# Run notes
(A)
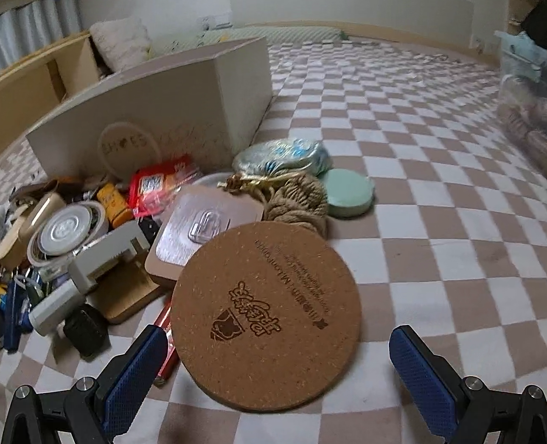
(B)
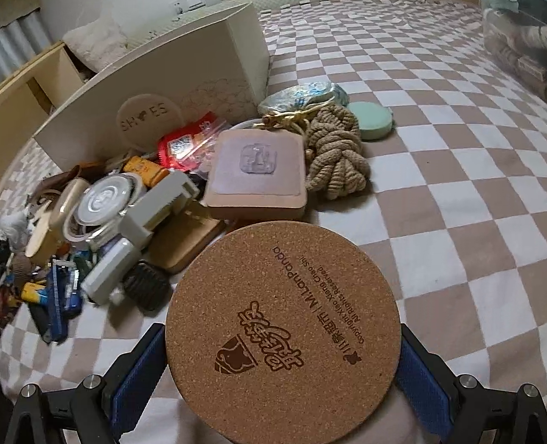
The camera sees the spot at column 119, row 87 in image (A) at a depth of 19.2 cm.
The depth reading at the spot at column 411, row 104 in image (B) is 22.6 cm.
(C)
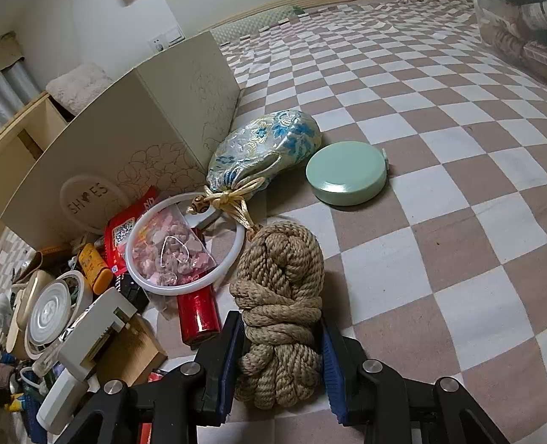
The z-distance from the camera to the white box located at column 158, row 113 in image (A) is 21.3 cm.
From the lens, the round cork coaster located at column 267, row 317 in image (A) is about 11.7 cm away.
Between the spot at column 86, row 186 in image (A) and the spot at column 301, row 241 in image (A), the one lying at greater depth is the spot at column 86, row 186 in image (A).
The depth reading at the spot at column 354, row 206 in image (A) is 18.9 cm.
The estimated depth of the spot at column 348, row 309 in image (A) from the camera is 11.6 cm.
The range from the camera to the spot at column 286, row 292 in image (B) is 9.6 cm.
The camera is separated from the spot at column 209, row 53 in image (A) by 38.4 cm.
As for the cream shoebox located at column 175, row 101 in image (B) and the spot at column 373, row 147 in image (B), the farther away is the cream shoebox located at column 175, row 101 in image (B).
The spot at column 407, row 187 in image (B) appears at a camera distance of 16.1 cm.
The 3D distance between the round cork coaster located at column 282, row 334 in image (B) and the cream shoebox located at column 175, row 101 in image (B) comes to 24.2 cm.
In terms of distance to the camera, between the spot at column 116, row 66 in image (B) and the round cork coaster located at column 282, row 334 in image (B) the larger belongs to the spot at column 116, row 66 in image (B).
